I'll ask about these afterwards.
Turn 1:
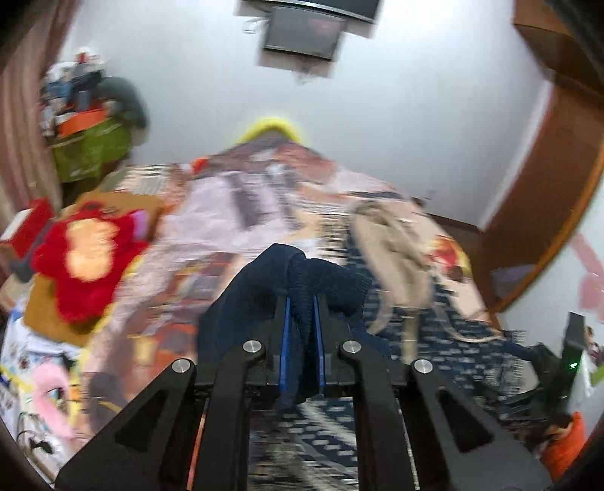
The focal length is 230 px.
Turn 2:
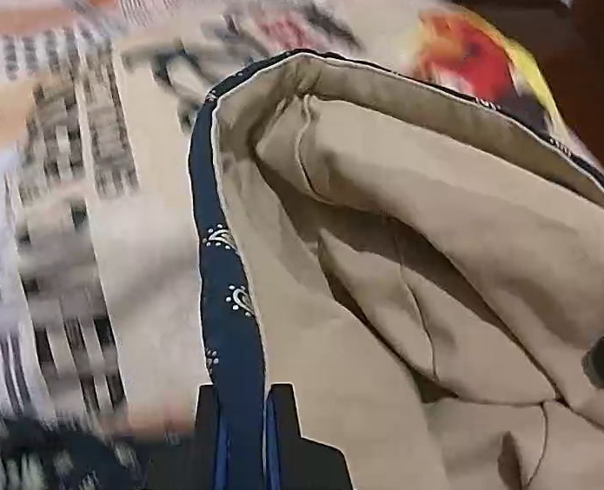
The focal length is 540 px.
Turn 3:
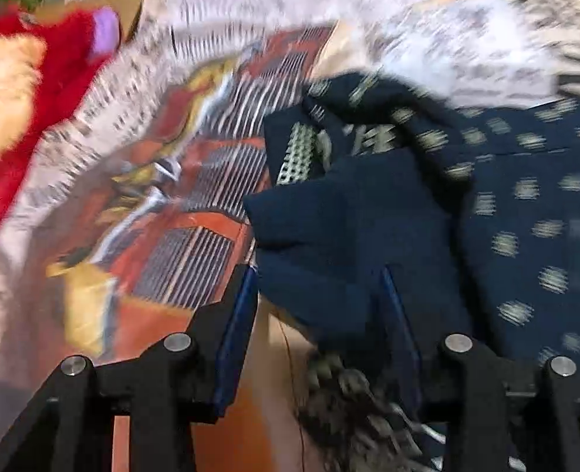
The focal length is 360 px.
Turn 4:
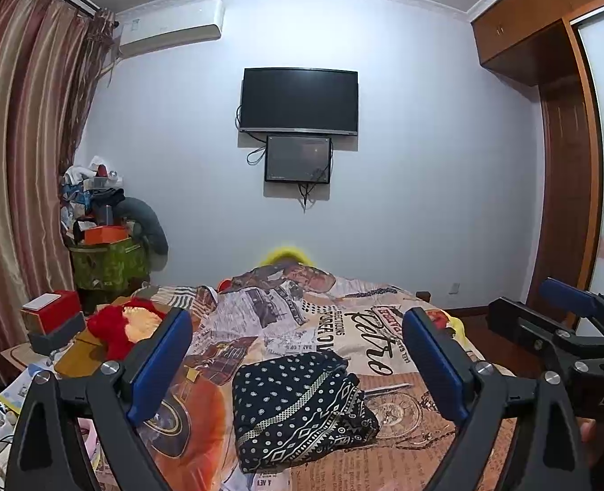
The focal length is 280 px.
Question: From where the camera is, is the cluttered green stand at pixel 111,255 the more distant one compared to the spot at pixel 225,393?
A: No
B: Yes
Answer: B

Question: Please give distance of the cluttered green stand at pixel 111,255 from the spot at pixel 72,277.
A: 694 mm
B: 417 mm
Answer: B

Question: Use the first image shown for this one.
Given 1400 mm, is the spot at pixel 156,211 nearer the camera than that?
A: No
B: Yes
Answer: B

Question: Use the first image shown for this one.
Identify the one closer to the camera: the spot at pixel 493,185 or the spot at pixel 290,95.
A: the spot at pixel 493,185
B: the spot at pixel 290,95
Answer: B

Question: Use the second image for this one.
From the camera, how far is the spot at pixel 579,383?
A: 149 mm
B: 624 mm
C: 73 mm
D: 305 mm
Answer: A

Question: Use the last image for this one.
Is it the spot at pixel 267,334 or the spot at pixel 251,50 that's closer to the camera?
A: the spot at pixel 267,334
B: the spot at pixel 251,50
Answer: A

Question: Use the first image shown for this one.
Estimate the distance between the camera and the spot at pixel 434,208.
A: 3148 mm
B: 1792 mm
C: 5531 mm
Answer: B

